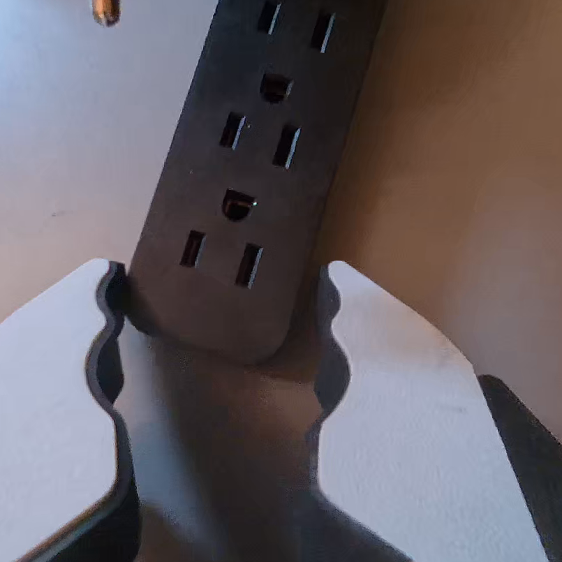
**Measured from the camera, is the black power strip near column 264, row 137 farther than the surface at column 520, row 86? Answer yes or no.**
No.

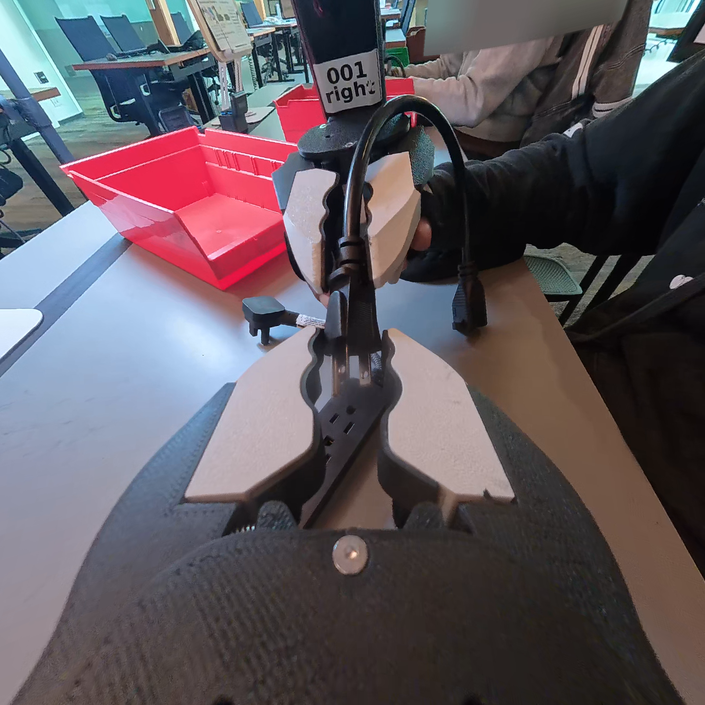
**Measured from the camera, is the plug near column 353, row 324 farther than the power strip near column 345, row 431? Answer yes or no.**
No.

